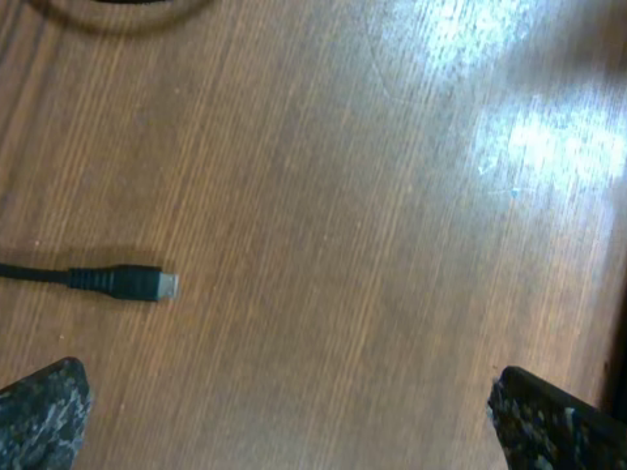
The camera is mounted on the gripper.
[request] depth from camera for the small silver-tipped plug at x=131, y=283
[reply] approx. 0.182 metres
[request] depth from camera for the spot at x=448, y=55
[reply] approx. 0.222 metres
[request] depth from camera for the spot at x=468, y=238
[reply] approx. 0.224 metres
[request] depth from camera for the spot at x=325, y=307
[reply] approx. 0.208 metres
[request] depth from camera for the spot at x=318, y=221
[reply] approx. 0.207 metres
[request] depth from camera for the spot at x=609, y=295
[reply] approx. 0.243 metres
